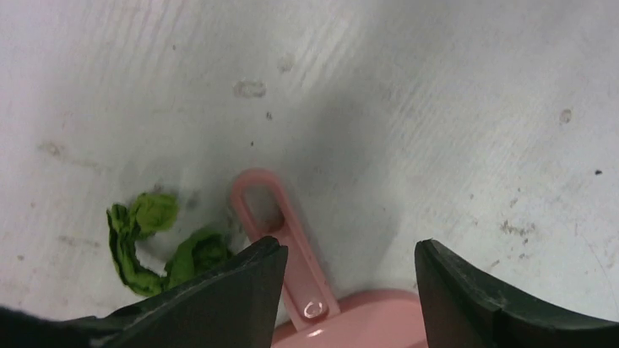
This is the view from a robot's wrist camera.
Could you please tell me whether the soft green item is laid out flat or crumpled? Crumpled and curled
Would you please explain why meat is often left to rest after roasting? Resting helps the meat keep more of its juices when it is carved.
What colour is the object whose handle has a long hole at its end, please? The object with the hole in its handle is pink.
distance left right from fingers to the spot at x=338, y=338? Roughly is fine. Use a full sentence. Centering the tool tip on the spot at x=338, y=338 calls for a sideways translation of 6 mm left.
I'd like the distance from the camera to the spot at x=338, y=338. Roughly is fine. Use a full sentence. Relative to the camera, the spot at x=338, y=338 sits at a depth of 193 mm.
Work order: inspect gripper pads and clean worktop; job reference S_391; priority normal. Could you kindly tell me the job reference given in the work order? The job reference is S_391.
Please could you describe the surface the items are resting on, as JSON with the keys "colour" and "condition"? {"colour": "whitish grey", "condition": "scuffed and marked"}
